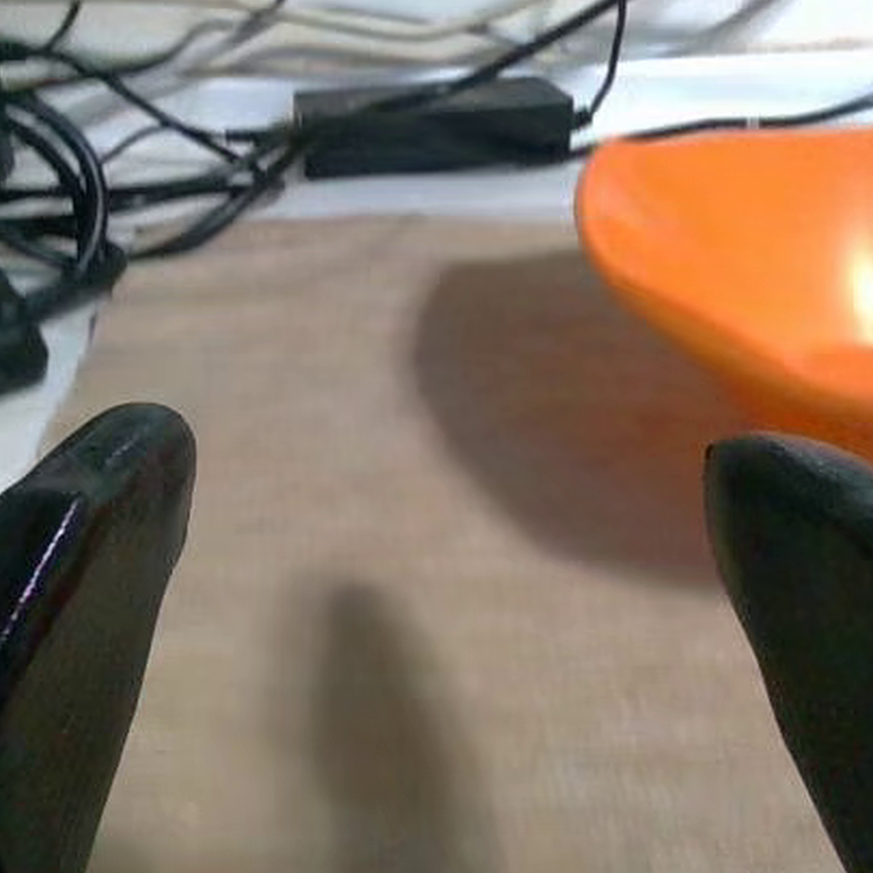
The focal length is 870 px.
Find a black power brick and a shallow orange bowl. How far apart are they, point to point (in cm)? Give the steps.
Black power brick: pixel (507, 119), depth ≈ 41.8 cm
Shallow orange bowl: pixel (861, 274), depth ≈ 25.9 cm
Offset across the image ≈ 12.7 cm
Depth offset = 41.8 - 25.9 = 15.9 cm
Total distance = sqrt(offset across the image^2 + depth offset^2) = sqrt(12.7^2 + 15.9^2) = 20.3 cm
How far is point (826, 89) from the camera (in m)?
0.476
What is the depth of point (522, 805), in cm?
14.0
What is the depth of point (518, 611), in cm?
17.6
